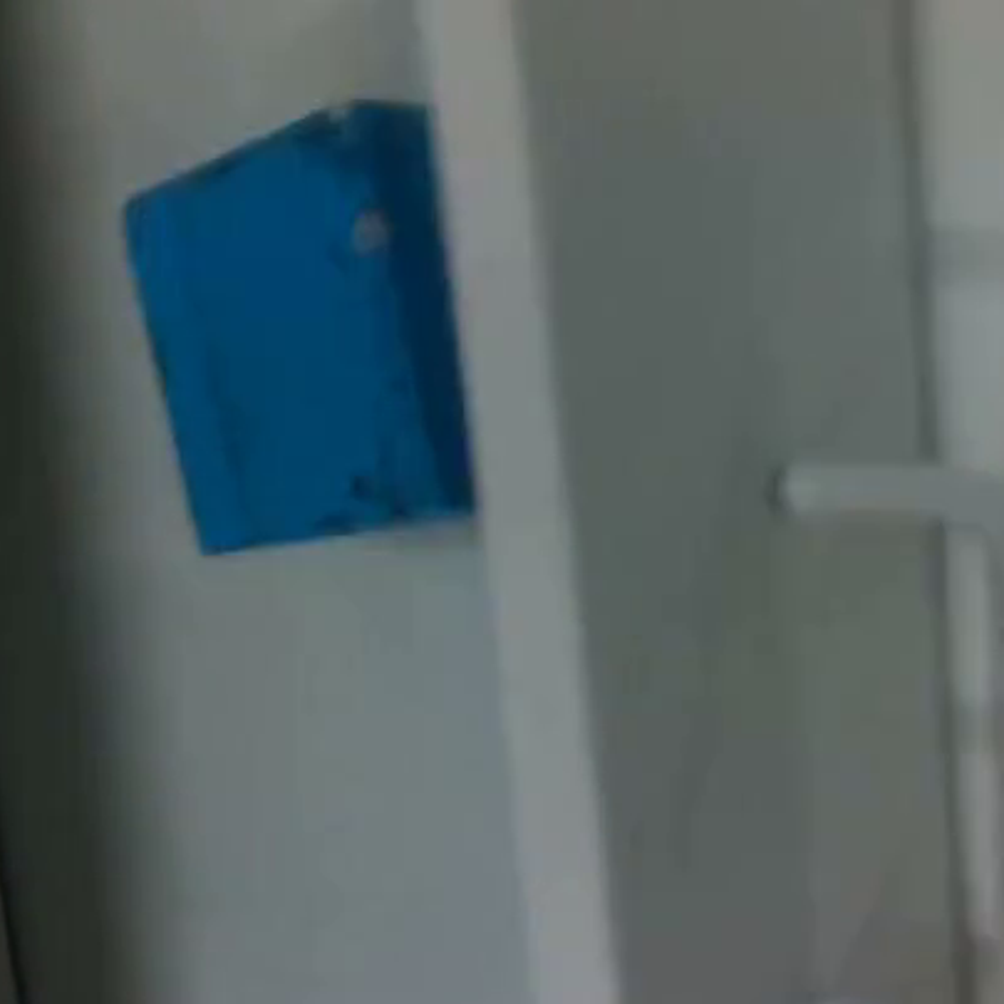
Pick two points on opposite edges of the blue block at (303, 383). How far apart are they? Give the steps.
Real size ≈ 5.2 cm
Edges: (270, 136), (324, 539)
Apparent size = sqrt((324 - 270)^2 + (539 - 136)^2) = 407 px
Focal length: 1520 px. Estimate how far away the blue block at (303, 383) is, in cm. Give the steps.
Depth = focal length * real size / apparent size = 1520 * 5.2 / 407 = 19.4 cm
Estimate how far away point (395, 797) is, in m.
0.284
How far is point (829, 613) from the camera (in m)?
0.189
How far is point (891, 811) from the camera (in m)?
0.200
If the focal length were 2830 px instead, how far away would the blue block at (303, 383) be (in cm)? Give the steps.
Depth = focal length * real size / apparent size = 2830 * 5.2 / 407 = 36.2 cm
